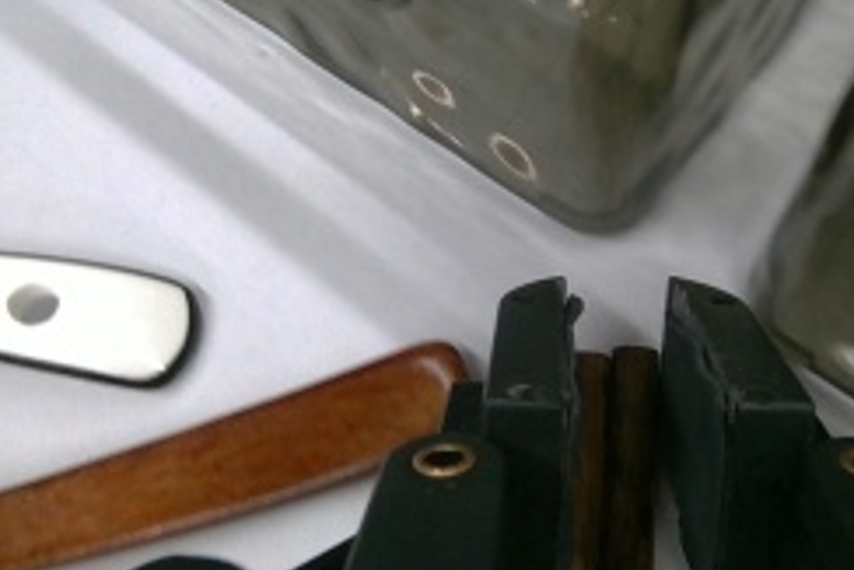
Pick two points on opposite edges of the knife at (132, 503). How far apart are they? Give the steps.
True span ≈ 1.2 cm
Endpoints: (116, 455), (145, 541)
Span in pixels = √((145 − 116)² + (541 − 455)²) = 91 px
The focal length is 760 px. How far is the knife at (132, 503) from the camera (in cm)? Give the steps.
Distance = focal length × true span / span in pixels = 760 × 1.2 / 91 = 10.0 cm
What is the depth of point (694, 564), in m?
0.08
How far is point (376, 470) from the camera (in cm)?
10.7
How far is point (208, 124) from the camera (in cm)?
13.1
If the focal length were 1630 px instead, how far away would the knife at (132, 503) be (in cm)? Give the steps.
Distance = focal length × true span / span in pixels = 1630 × 1.2 / 91 = 21.5 cm
